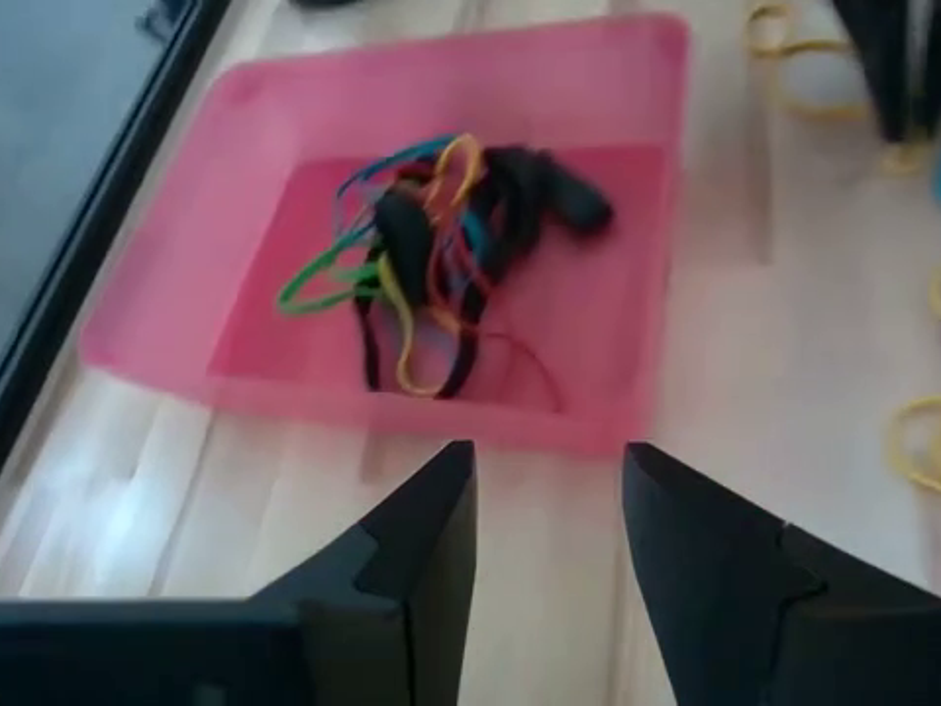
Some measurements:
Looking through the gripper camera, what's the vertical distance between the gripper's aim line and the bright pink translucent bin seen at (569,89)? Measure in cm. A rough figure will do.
7 cm up.

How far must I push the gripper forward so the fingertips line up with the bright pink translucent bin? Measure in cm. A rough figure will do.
That'd be 24 cm.

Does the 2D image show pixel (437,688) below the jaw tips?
Yes.

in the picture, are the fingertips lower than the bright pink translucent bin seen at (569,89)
Yes.

